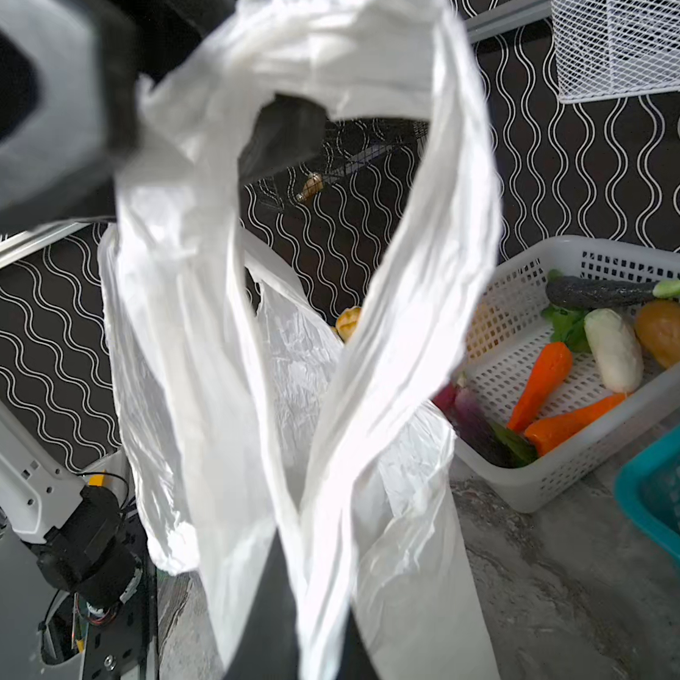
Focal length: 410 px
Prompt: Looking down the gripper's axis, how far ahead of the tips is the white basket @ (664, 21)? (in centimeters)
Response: 30.5 cm

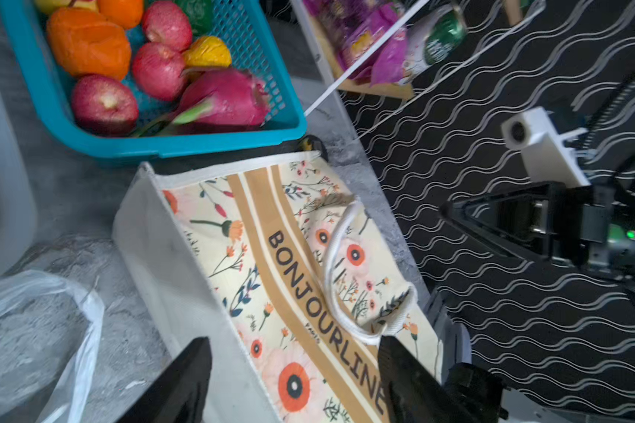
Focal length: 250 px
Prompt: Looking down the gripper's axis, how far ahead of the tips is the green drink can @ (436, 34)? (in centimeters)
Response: 37.0 cm

